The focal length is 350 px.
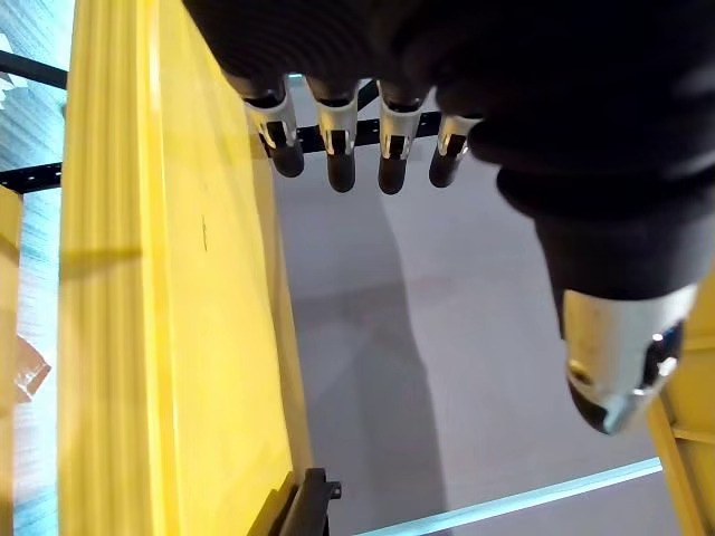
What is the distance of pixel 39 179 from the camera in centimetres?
61.9

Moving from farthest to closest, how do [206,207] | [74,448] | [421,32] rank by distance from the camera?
[206,207] → [74,448] → [421,32]

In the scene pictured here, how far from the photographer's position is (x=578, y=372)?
7.6 centimetres

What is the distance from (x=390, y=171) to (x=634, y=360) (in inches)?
6.09

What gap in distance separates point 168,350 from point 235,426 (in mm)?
78

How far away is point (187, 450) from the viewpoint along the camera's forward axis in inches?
5.63

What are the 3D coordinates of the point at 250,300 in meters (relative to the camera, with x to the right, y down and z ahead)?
(-0.089, 0.010, 0.270)

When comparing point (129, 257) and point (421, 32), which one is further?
point (129, 257)

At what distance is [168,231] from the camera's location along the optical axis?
157 mm

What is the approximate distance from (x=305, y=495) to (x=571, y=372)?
10.91 inches

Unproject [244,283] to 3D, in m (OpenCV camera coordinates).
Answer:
(-0.089, -0.004, 0.257)

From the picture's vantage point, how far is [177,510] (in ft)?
0.437

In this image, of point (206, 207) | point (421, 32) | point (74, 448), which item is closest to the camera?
point (421, 32)

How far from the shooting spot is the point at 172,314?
0.490 feet

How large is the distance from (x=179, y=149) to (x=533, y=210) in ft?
0.595

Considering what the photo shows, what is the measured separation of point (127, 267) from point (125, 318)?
2.1cm

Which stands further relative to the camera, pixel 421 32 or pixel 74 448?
pixel 74 448

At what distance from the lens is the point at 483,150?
6.4 cm

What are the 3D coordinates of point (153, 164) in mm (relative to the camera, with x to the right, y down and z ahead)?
(-97, -56, 160)

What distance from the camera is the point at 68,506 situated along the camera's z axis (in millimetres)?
123

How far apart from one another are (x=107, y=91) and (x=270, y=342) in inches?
9.17

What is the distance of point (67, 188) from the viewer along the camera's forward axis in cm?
14.9

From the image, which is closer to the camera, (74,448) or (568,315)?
(568,315)
